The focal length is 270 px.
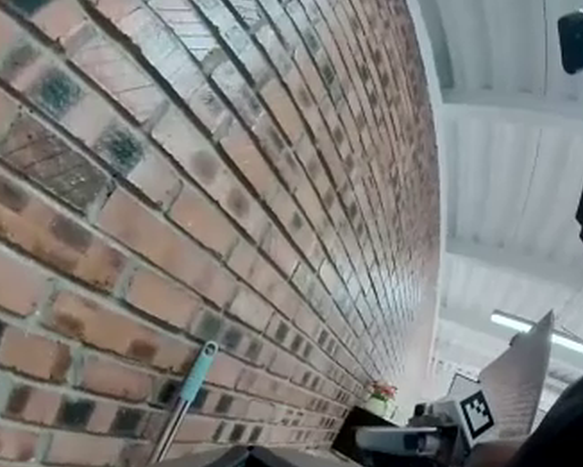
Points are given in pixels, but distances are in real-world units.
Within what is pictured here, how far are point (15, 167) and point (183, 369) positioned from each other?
33.8cm

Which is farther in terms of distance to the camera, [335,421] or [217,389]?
[335,421]

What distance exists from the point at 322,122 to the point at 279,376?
565mm

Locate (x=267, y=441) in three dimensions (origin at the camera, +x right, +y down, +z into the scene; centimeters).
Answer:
(-4.8, 53.2, 56.1)

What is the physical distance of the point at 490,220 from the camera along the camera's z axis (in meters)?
2.331

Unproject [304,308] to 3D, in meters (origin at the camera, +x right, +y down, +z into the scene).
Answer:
(0.034, 0.170, 0.608)

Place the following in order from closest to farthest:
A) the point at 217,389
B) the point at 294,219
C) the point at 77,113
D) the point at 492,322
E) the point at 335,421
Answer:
the point at 77,113, the point at 217,389, the point at 294,219, the point at 335,421, the point at 492,322

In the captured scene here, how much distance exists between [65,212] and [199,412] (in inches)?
14.81

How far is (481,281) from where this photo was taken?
3.019 meters

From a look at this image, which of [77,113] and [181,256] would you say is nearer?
[77,113]

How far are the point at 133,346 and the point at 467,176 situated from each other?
2558mm

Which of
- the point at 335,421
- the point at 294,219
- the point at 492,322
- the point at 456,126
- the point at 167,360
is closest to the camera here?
the point at 167,360

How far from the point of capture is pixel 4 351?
6.32 inches

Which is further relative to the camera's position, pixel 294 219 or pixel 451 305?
pixel 451 305

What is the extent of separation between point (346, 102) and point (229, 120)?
36.9cm

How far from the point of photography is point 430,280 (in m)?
2.120

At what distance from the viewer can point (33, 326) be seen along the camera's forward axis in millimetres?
189

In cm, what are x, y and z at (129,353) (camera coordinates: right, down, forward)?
(-20.5, 14.4, 27.8)

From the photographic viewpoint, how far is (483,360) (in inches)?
171.92

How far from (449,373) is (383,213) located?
18.719 ft

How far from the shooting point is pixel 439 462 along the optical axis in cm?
24.1

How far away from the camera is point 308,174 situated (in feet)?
1.822

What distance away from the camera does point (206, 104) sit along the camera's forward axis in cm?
35.5
